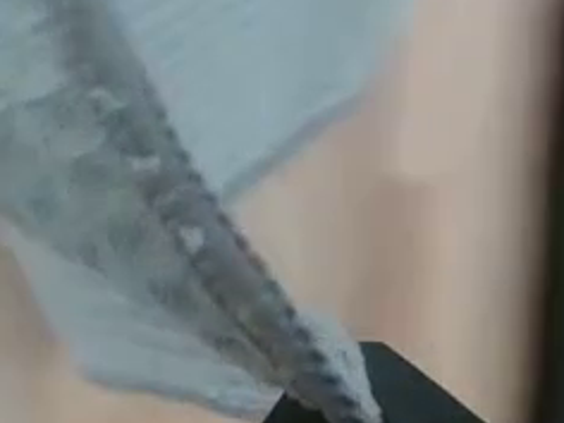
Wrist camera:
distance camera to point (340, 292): 11.0 inches.
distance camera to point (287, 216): 10.5 inches.
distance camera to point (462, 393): 12.5 inches.
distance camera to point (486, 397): 12.8 inches.
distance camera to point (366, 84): 11.2 inches.
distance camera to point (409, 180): 11.8 inches.
